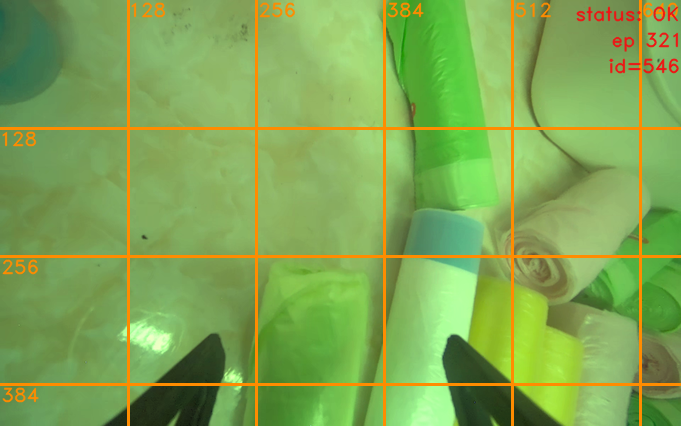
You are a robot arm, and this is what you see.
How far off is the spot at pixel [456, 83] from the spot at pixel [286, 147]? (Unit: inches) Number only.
4.3
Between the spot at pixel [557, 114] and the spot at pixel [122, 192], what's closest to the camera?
spot at pixel [122, 192]
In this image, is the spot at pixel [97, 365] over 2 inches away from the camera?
yes
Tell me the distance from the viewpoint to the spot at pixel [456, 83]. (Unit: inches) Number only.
5.7
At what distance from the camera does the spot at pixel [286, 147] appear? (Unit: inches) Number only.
5.8
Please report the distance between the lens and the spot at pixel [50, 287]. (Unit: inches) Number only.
4.2
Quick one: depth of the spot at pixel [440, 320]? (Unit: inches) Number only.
4.9
